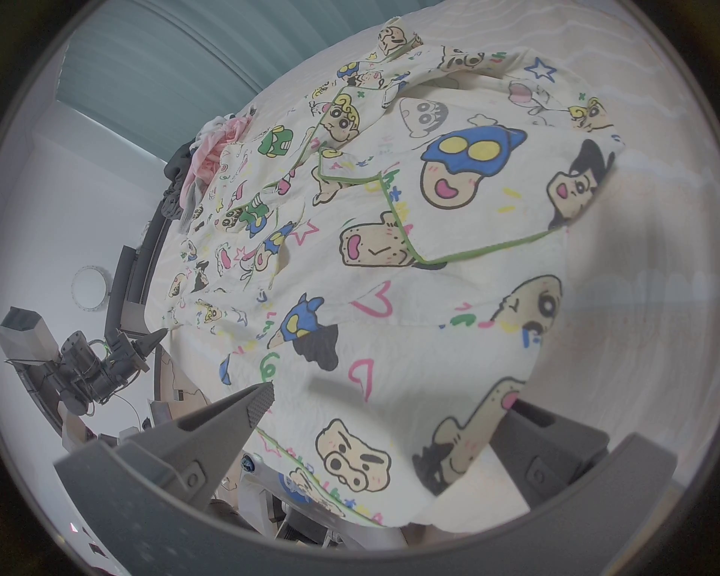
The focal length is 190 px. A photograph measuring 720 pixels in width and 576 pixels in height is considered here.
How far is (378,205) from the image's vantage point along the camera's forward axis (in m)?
0.105

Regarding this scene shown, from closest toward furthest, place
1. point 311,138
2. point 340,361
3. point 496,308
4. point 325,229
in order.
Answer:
point 496,308 → point 340,361 → point 325,229 → point 311,138

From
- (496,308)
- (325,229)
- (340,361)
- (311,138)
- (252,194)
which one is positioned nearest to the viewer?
(496,308)

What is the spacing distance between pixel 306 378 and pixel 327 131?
0.202 metres

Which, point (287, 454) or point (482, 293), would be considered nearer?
point (482, 293)

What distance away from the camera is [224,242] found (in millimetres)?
218

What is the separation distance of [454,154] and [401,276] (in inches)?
2.54

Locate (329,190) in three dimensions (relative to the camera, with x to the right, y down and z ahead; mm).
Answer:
(-22, -71, 132)

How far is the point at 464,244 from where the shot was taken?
80 millimetres

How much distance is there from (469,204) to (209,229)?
312 mm

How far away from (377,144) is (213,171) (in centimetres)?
57.2

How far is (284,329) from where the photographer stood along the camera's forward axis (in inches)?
4.58

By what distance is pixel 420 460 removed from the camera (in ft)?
0.222

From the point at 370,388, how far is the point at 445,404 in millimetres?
35

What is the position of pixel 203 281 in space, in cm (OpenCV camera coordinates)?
(-21.7, -0.8, 22.5)

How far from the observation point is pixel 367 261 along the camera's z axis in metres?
0.101

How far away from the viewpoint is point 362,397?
0.289ft

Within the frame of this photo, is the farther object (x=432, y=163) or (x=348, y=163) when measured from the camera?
(x=348, y=163)

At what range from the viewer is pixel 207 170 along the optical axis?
0.416 metres

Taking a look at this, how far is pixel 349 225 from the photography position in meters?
0.113

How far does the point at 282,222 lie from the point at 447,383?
0.172m

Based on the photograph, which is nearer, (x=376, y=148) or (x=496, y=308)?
(x=496, y=308)

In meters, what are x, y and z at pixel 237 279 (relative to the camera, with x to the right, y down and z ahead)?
(-0.112, -0.007, 0.161)
